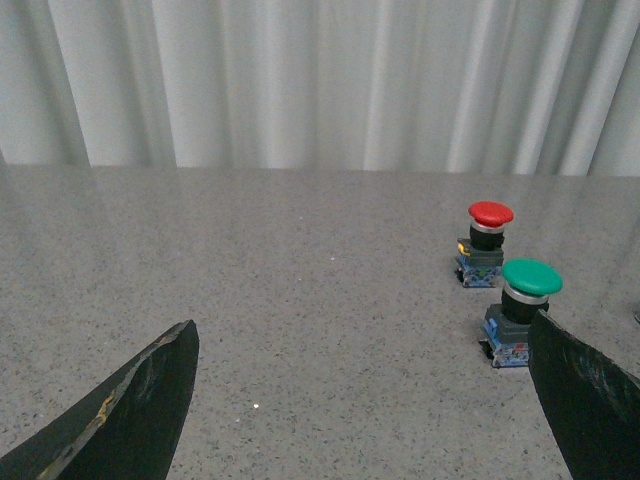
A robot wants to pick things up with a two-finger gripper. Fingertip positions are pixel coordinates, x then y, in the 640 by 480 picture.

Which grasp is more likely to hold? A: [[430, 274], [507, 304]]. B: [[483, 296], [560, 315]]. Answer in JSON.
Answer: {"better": "B", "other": "finger_hits_object"}

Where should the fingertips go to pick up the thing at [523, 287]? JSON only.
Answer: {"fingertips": [[478, 292], [568, 322]]}

